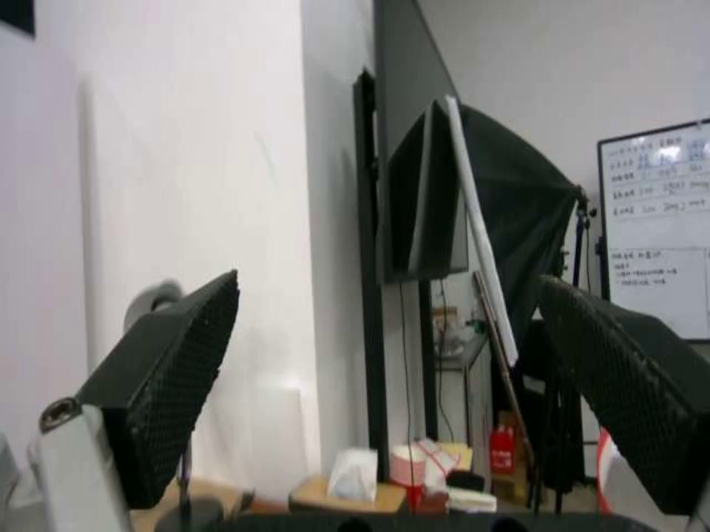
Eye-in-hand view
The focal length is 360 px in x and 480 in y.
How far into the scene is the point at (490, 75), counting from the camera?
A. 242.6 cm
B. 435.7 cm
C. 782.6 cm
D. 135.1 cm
A.
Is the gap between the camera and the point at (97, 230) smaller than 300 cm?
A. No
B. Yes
B.
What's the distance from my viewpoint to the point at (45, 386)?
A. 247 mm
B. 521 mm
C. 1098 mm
C.
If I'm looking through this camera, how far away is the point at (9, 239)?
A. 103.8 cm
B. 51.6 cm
A.
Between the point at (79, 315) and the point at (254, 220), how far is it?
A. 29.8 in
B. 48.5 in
A.
